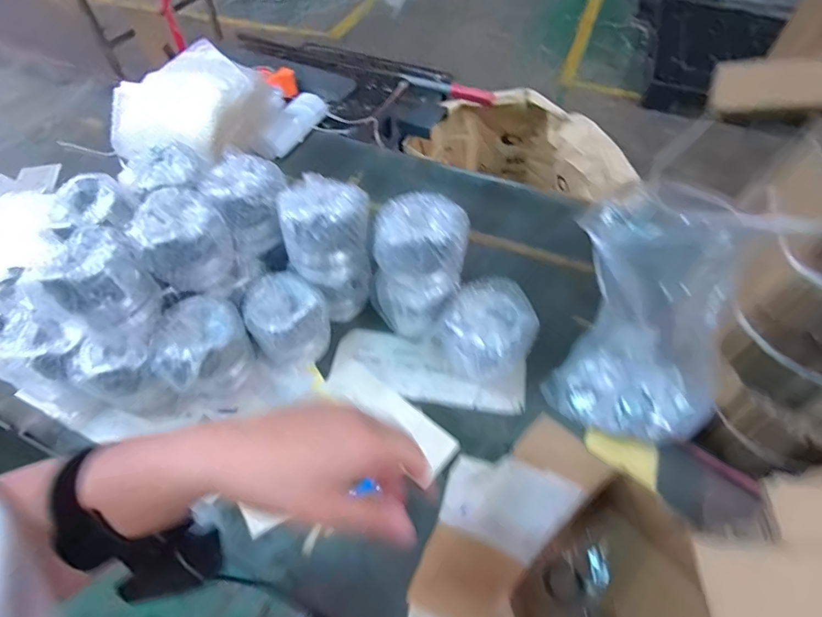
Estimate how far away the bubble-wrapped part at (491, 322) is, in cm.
65.1
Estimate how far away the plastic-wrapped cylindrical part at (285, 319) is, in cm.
66.6
